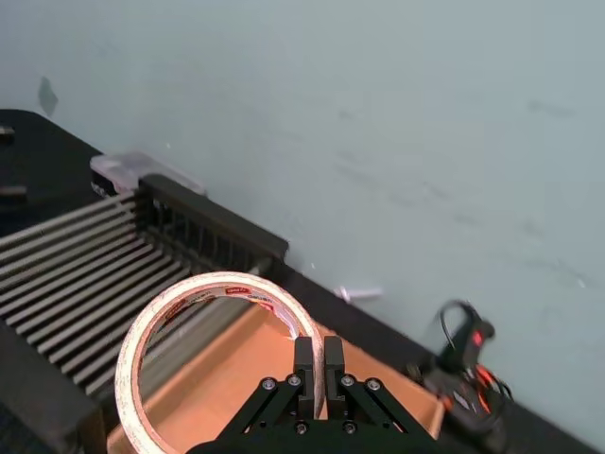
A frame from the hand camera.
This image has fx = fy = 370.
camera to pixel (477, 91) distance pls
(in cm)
Looks like 33.5 cm.
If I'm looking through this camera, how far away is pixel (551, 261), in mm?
Somewhere near 353 mm.
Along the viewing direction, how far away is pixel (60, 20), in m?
Looks like 0.622 m.
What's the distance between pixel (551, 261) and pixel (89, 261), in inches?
About 19.5 in.
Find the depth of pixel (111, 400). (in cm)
24.0 cm.
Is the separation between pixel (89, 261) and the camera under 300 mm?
no
